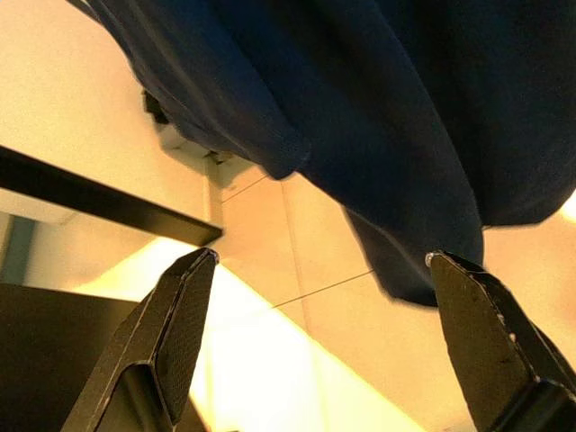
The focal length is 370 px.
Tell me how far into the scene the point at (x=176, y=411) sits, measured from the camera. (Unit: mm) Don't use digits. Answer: seventy-seven millimetres
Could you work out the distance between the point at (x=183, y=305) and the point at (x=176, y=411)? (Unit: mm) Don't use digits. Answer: twenty-two millimetres
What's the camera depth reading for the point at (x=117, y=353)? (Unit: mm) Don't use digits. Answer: sixty-nine millimetres
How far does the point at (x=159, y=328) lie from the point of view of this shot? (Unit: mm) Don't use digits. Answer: seventy-three millimetres
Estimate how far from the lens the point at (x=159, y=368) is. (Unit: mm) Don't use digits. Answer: seventy millimetres
